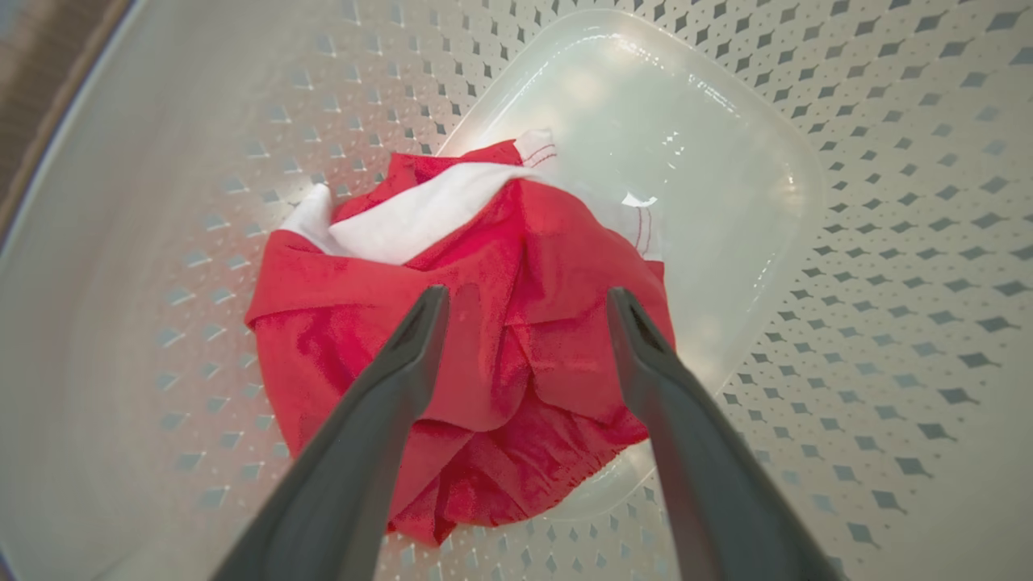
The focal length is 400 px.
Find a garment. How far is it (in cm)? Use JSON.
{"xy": [517, 364], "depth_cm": 15.3}
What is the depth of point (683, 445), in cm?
6.9
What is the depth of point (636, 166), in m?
0.223
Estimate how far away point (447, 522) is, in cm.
16.6
